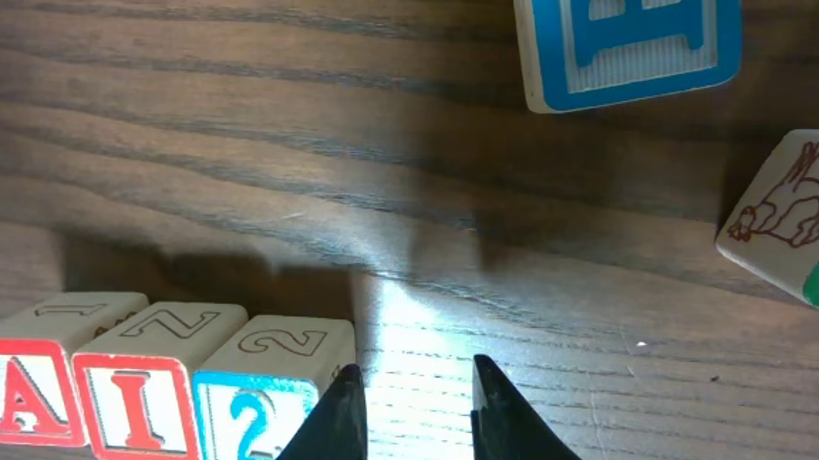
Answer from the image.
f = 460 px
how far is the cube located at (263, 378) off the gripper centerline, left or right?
left: 3cm
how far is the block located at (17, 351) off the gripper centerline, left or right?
left: 9cm
